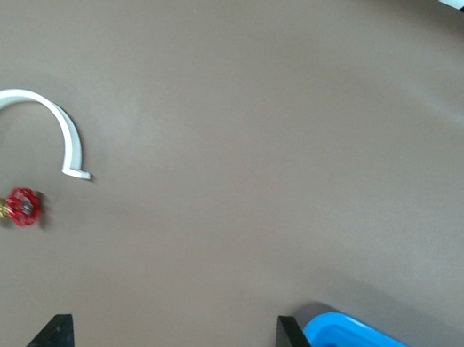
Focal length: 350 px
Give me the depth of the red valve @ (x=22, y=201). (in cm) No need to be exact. 44 centimetres
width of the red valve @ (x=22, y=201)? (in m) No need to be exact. 0.05 metres
